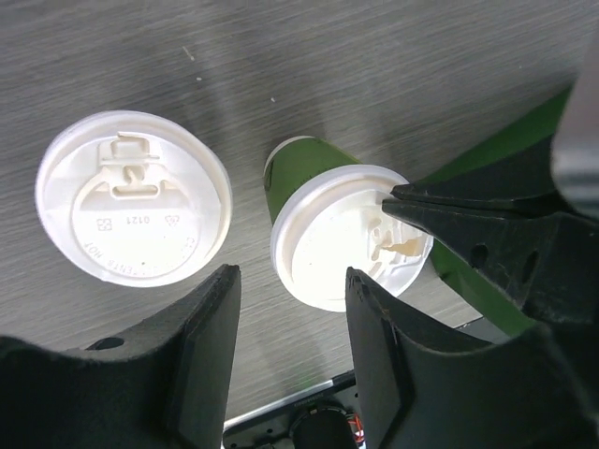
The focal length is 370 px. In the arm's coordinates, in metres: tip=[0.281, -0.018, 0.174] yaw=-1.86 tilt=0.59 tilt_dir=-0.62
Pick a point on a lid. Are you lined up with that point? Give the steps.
Lid: pixel (134, 194)
Where the gripper would land: (277, 239)
Error right in the picture: about -0.065 m
Error up in the picture: about 0.023 m
Picture right, in the arm's axes = (cos(yaw), sin(yaw)) = (cos(-1.86), sin(-1.86)) = (-0.285, -0.958)
Picture up, in the arm's axes = (-sin(yaw), cos(yaw)) = (0.958, -0.285)
Move = error right * picture right + error up * picture up = -0.065 * (-0.285, -0.958) + 0.023 * (0.958, -0.285) = (0.041, 0.056) m
New position = tip + move = (0.281, -0.018) + (0.041, 0.056) = (0.322, 0.038) m
Distance to move = sqrt(0.041^2 + 0.056^2) = 0.069 m
Lined up (within 0.02 m)? 0.069 >= 0.02, so no
